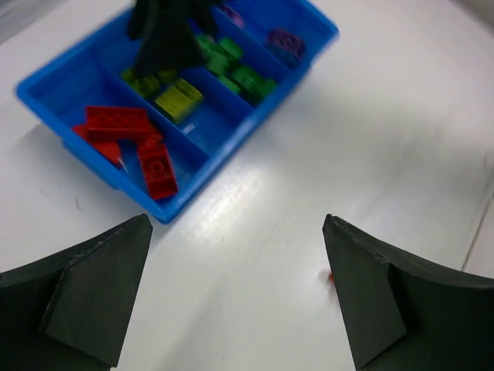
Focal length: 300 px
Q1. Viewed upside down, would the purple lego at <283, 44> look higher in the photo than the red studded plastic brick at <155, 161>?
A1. No.

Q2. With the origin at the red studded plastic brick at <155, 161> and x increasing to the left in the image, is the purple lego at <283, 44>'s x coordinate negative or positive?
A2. Negative.

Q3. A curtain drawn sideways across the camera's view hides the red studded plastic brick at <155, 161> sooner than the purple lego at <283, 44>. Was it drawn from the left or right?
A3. Left.

